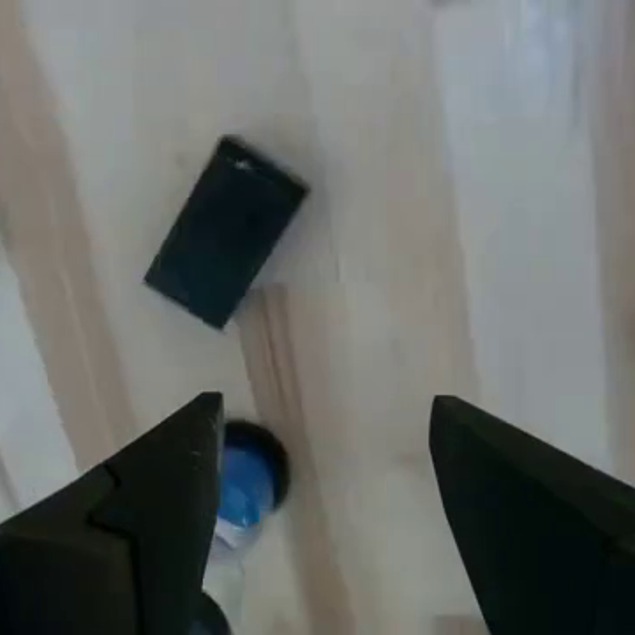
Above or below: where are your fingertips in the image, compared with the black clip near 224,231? below
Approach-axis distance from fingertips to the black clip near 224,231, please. 4.0 inches
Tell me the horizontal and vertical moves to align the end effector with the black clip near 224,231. left by 1.1 inches / up by 0.6 inches
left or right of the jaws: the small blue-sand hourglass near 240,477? left
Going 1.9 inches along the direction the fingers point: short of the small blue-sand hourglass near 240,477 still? yes
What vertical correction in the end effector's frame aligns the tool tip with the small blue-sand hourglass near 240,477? down by 3.1 inches
